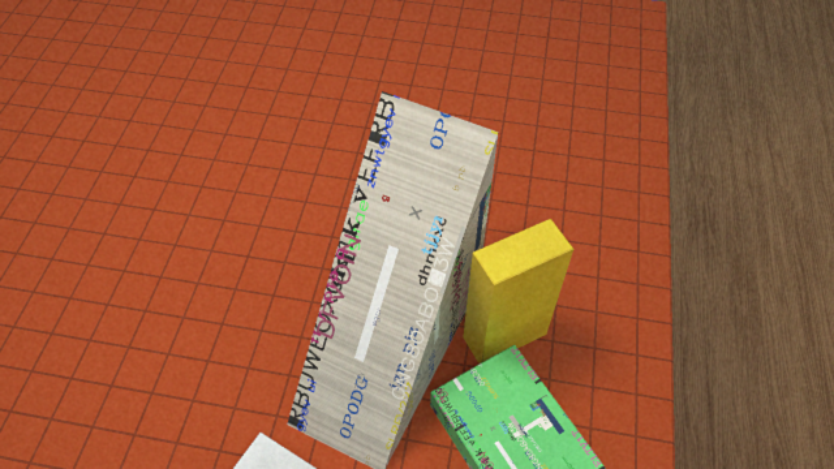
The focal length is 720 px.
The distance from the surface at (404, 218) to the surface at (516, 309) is 9.1 centimetres.
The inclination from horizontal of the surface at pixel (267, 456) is 0°.
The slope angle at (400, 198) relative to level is 49°.
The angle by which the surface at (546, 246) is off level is 0°.
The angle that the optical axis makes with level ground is 55°.
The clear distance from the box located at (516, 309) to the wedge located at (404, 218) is 0.6 centimetres.
